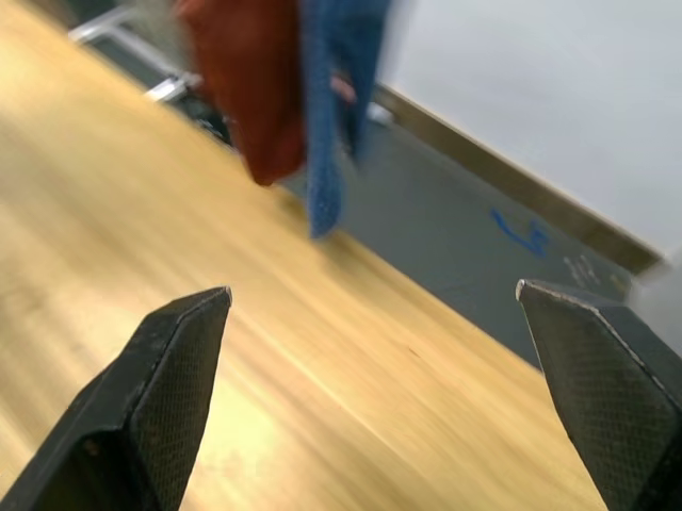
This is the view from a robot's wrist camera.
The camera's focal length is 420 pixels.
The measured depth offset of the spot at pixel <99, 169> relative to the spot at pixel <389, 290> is 7 cm.
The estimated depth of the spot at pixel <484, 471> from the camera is 22 cm.
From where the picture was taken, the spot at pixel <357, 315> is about 27 cm away.
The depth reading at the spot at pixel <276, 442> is 23 cm.
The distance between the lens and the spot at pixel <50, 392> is 25 cm.
